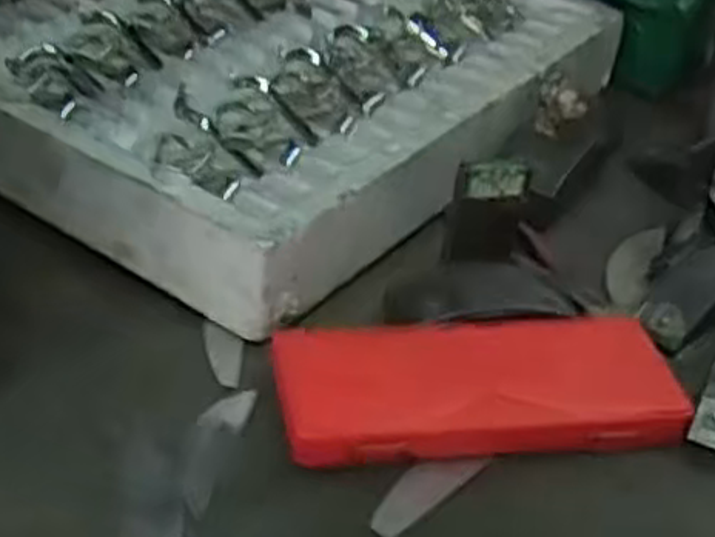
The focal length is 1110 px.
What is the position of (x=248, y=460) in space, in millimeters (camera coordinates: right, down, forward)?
(-65, 116, 664)

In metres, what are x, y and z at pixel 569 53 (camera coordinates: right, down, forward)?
(0.196, -0.201, 1.049)

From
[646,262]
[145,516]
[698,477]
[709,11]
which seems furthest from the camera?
[709,11]

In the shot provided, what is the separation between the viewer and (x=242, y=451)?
0.67 m

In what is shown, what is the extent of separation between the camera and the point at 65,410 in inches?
27.35

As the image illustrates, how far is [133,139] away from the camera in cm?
81.2

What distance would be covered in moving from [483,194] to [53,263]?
1.038ft

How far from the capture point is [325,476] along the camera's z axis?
664mm

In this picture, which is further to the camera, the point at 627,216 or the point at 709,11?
the point at 709,11

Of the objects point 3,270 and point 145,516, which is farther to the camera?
point 3,270

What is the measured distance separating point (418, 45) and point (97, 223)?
36.0 cm

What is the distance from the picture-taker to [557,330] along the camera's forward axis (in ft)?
2.54

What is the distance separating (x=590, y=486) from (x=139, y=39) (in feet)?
1.74

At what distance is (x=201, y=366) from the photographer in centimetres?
74.1

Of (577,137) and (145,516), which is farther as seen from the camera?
(577,137)

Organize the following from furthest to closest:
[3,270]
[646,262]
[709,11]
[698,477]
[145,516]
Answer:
[709,11] > [646,262] > [3,270] > [698,477] > [145,516]

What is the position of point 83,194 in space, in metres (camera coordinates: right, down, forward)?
(-0.199, -0.054, 0.790)

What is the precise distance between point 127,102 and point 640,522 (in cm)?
46.7

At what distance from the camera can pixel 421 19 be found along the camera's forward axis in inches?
39.66

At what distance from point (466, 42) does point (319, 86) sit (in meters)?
0.17

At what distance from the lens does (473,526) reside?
2.156 ft

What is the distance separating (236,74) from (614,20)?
0.42m

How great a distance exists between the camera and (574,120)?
37.36 inches
